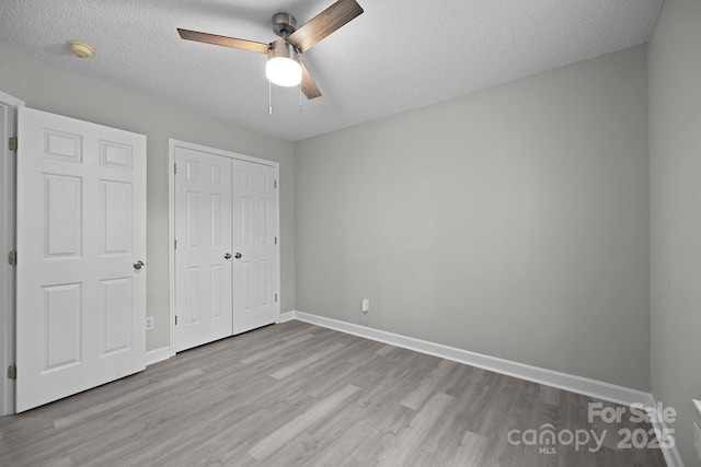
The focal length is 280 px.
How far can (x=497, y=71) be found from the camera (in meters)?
2.33

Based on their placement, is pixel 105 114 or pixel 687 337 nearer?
pixel 687 337

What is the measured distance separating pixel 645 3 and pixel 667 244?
139cm

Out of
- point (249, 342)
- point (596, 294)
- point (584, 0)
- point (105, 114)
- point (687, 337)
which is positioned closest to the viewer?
point (687, 337)

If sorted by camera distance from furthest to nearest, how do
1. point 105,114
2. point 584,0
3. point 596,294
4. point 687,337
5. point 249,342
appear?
point 249,342, point 105,114, point 596,294, point 584,0, point 687,337

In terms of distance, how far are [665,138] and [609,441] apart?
1.84 m

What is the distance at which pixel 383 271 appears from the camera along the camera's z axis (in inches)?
131

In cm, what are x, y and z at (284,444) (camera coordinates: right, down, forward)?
(-40, 127, 170)

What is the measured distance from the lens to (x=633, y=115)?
2000mm

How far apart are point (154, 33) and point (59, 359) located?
2.47 m

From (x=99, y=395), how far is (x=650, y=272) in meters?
4.18

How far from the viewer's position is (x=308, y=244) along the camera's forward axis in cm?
405

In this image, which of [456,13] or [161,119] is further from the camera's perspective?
[161,119]

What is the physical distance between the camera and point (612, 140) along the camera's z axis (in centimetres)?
207

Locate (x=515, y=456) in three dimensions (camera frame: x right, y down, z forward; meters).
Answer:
(0.94, 1.27, 1.61)

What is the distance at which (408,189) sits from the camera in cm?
311

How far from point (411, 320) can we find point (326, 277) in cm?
128

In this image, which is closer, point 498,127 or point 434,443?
point 434,443

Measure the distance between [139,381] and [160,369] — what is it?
22 centimetres

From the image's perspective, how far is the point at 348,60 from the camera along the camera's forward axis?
216cm

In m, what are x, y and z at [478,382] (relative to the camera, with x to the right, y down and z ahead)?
(1.08, 1.26, 2.38)

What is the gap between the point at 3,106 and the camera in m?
1.96

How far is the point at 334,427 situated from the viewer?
6.08 feet
